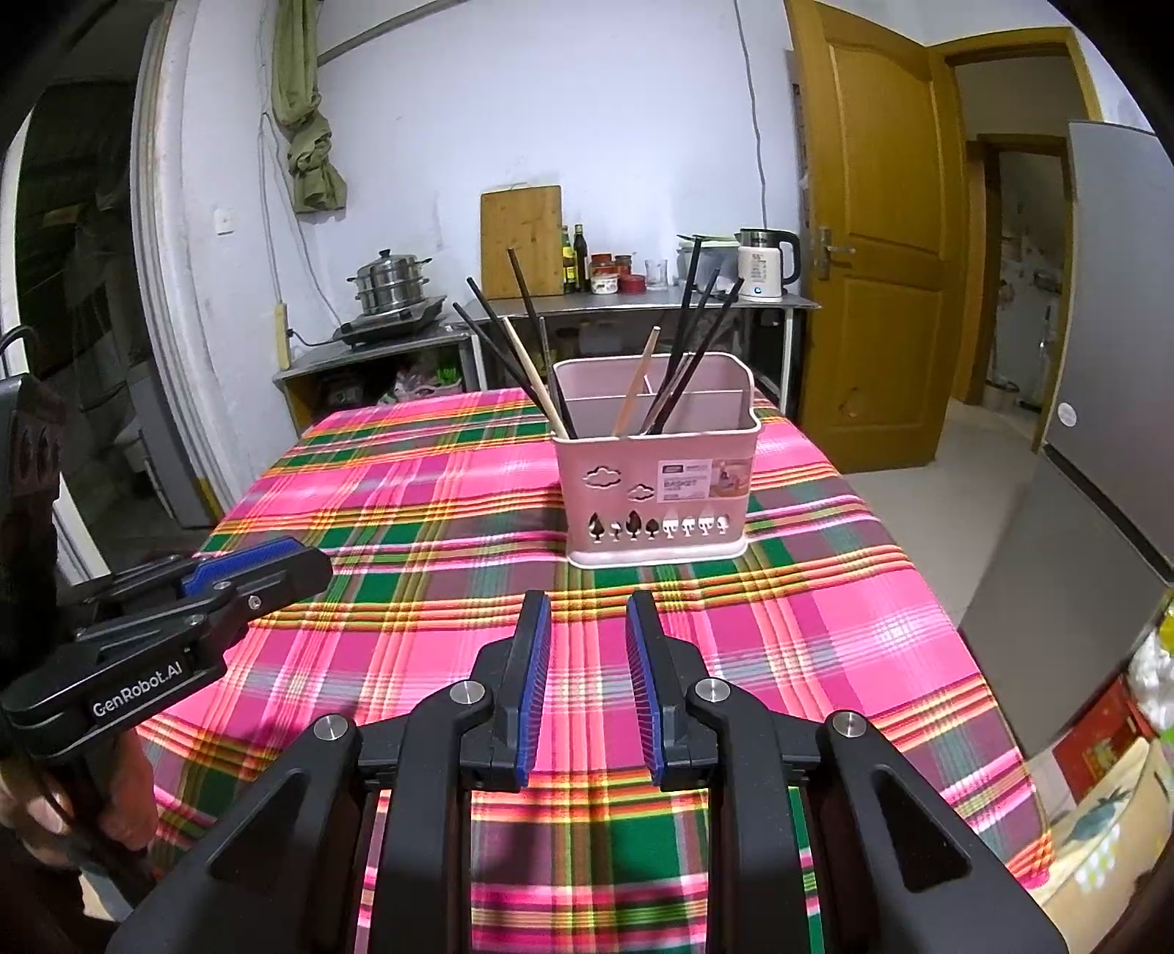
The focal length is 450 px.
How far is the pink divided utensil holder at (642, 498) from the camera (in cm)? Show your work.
True size ≈ 14.0 cm
Opposite edges: (557, 465), (754, 453)
Size in the image = sqrt((754 - 557)^2 + (465 - 453)^2) = 197 px
Depth = focal length * true size / size in the image = 450 * 14.0 / 197 = 32.0 cm
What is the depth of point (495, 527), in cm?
41.0
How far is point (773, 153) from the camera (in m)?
1.31
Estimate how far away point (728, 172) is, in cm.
137.9
